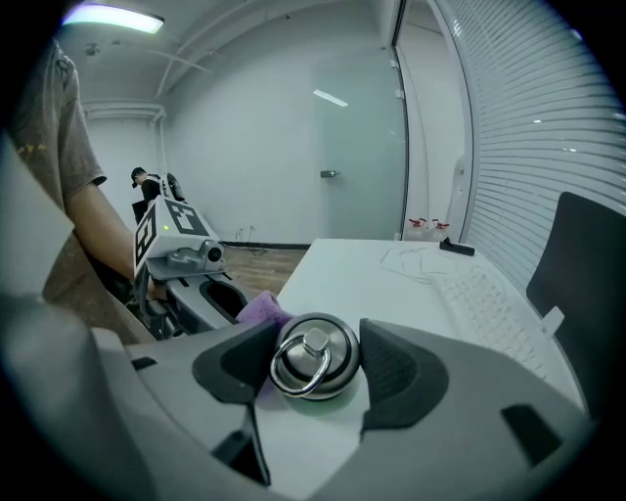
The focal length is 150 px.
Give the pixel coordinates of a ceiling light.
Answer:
(112, 19)

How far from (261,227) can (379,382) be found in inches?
91.28

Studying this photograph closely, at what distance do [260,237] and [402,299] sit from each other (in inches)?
89.91

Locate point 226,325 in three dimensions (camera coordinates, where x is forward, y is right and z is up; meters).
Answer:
(0.100, -0.072, -0.061)

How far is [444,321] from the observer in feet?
0.63

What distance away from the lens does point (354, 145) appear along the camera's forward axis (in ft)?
4.31

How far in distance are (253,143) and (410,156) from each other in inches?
73.90

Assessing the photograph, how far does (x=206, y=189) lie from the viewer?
2101mm

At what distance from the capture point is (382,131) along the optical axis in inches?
44.80

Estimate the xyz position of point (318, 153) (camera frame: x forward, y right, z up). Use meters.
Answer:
(1.480, 0.021, 1.068)

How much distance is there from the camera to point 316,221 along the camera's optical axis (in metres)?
1.89

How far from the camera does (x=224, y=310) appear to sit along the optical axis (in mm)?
114

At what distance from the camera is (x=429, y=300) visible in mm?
238

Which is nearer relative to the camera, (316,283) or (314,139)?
(316,283)

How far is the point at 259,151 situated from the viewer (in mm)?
1628

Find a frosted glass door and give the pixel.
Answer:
(357, 158)

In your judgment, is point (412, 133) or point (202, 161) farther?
point (202, 161)

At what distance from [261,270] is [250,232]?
740 mm

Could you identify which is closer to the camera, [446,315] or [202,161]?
[446,315]
